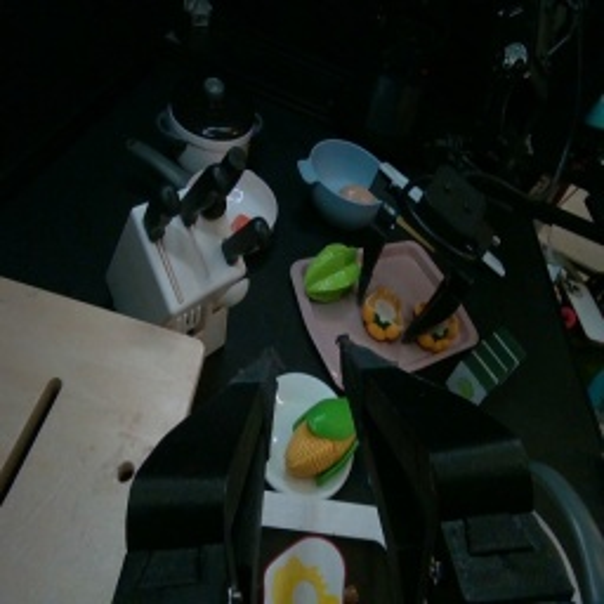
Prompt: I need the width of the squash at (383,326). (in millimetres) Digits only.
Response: 45

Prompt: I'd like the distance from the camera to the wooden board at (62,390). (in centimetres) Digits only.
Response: 20.3

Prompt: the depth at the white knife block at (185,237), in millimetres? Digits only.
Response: 266

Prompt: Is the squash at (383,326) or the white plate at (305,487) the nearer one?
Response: white plate

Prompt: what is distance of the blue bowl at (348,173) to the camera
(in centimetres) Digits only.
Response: 54.7

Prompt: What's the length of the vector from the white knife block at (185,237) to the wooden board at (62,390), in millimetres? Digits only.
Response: 108

